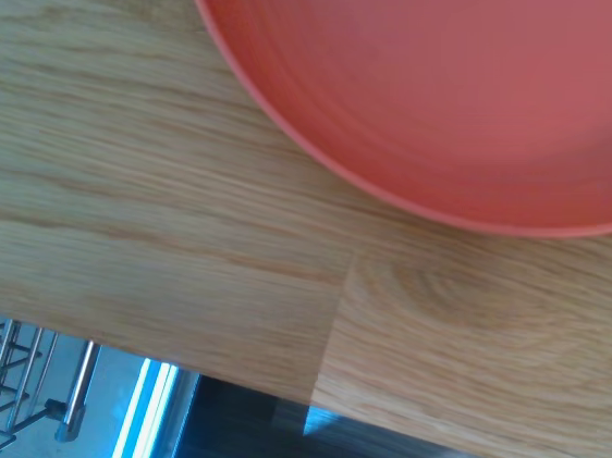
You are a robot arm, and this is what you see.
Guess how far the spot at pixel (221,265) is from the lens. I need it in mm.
229 millimetres

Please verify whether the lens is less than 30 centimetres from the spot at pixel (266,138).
Yes

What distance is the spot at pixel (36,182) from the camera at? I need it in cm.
23.2 centimetres

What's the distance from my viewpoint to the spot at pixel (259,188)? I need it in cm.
22.9 centimetres

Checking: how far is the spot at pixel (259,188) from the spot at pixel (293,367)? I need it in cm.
6.3 centimetres

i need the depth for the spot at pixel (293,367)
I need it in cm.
22.6 centimetres

